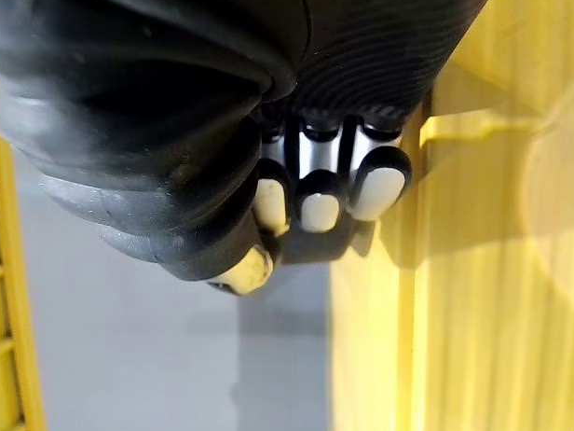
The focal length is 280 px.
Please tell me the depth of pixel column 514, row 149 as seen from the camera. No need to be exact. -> 13 centimeters
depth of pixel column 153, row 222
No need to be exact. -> 7 centimeters
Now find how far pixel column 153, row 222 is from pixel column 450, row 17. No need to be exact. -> 9 centimeters
